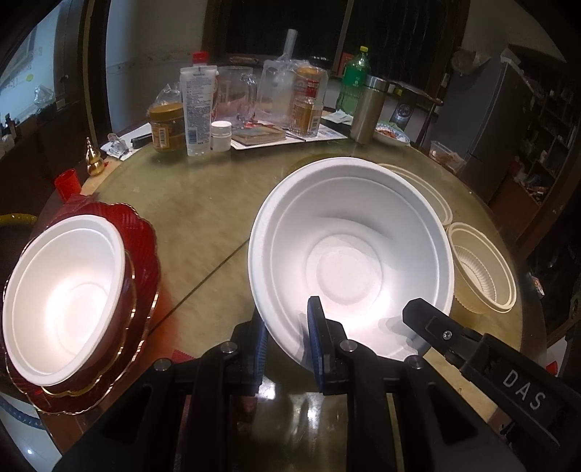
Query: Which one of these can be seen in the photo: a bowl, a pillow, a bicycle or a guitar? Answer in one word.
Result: Bowl
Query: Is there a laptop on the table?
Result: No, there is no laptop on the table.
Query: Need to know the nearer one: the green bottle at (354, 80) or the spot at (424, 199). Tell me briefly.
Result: The spot at (424, 199) is nearer.
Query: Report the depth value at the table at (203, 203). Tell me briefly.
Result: 297 millimetres from the camera.
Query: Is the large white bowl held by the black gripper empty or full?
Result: The large white bowl is empty.
